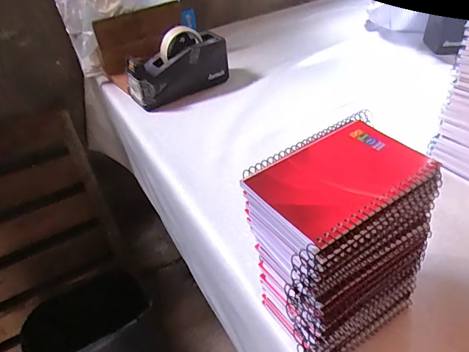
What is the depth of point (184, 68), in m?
0.720
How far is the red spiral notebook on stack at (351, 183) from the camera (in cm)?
29.0
